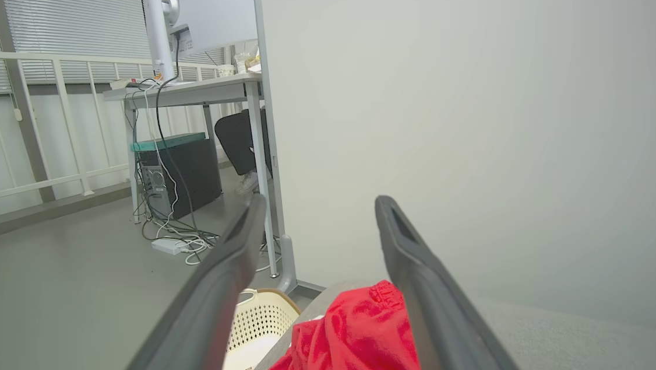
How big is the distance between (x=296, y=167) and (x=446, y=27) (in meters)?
0.510

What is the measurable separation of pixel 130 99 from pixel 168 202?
0.569 m

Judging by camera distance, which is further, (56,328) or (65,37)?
(65,37)

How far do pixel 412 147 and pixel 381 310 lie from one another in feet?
1.553

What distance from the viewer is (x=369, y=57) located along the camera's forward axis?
66.5cm

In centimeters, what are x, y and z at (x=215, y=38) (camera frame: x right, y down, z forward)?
(-41.8, -54.6, 105.4)

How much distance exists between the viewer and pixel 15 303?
1.052 m

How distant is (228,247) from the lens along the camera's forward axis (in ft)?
0.274

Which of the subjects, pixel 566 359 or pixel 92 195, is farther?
pixel 92 195

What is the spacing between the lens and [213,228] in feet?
5.111

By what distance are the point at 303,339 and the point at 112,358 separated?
872 millimetres

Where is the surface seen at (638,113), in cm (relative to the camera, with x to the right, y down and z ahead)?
(54.4, -12.5, 47.0)

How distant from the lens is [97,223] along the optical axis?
1789 mm

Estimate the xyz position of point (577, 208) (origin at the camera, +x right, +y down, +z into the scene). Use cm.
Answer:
(49.5, 4.6, 55.0)

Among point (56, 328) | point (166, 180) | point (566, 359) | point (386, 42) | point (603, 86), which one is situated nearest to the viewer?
point (566, 359)

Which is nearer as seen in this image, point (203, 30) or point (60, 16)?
point (203, 30)

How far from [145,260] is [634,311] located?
1.645 m

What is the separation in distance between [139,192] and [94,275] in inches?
22.27

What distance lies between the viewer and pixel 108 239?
153.9cm

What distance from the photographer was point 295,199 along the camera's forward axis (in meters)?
0.886

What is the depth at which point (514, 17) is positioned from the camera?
0.521 metres

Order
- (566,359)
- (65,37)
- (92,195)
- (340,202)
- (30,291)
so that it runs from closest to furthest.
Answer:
(566,359), (340,202), (30,291), (65,37), (92,195)

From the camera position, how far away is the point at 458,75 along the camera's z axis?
590 mm
